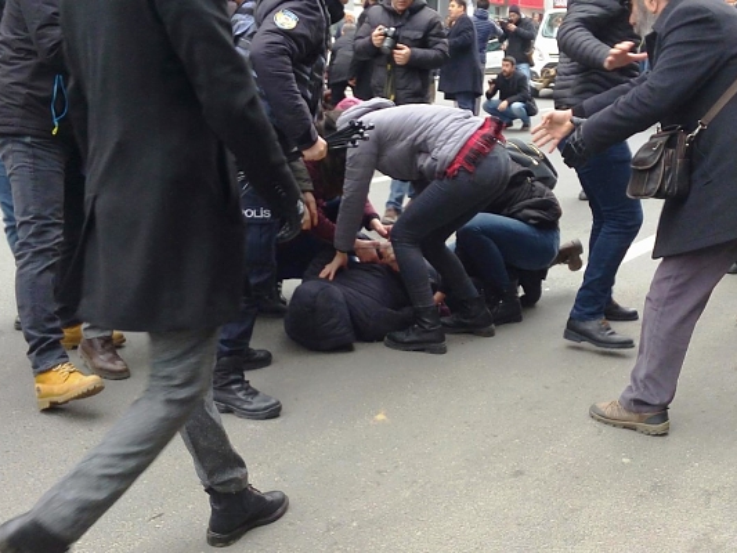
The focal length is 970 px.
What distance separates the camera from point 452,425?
3779 mm

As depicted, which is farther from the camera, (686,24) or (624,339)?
(624,339)

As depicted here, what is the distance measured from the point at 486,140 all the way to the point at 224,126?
2.22m

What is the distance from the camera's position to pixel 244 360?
417cm

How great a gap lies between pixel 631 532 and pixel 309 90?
215 cm

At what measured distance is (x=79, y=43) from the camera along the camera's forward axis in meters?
2.49

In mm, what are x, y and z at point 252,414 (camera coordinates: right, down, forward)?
(-458, 542, 3820)

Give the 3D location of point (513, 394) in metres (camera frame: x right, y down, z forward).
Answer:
(0.62, 0.50, 4.11)

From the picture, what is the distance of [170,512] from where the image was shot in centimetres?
310

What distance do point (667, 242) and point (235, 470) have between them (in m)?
1.78

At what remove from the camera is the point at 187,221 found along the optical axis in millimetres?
2443

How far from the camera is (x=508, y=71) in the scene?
1266 cm

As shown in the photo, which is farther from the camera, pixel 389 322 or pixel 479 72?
pixel 479 72

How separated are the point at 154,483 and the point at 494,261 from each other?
2282 millimetres

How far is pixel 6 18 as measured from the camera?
3.89 metres

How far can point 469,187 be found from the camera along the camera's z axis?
435 cm

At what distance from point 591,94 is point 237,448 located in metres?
2.35

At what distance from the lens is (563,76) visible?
4.63 meters

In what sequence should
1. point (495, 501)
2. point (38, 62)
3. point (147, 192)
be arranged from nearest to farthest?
point (147, 192)
point (495, 501)
point (38, 62)

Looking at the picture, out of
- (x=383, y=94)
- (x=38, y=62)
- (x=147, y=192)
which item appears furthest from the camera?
(x=383, y=94)

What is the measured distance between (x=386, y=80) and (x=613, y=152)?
3.58 meters

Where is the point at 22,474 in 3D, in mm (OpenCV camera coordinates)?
(-1205, 692, 3390)

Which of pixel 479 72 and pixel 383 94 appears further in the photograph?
pixel 479 72
